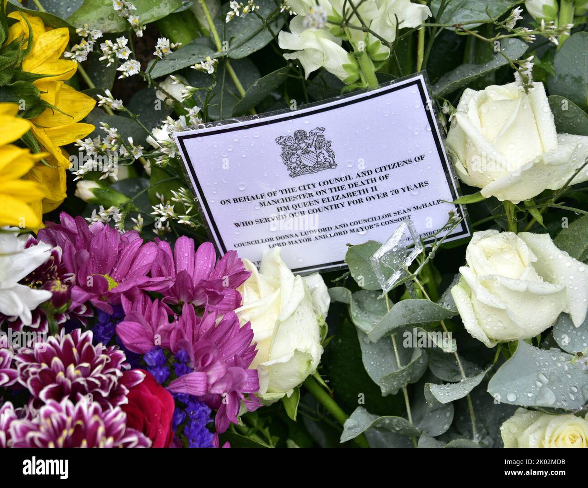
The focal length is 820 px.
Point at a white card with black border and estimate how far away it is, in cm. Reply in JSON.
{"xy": [324, 176], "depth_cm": 38.5}
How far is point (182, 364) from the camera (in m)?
0.321
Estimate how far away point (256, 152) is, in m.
0.382
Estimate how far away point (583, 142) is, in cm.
36.0
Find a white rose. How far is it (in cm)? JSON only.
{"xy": [283, 323], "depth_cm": 35.9}
